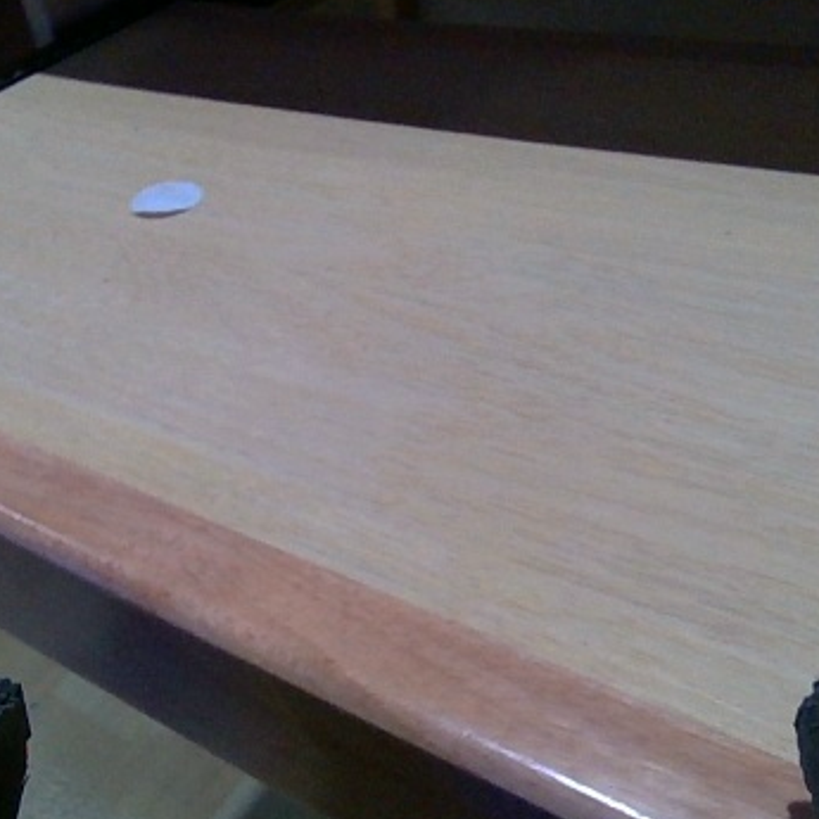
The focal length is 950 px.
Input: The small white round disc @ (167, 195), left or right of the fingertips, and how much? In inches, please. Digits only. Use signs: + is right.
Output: -2.5
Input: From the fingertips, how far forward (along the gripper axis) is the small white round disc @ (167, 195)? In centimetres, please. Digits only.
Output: 25.9
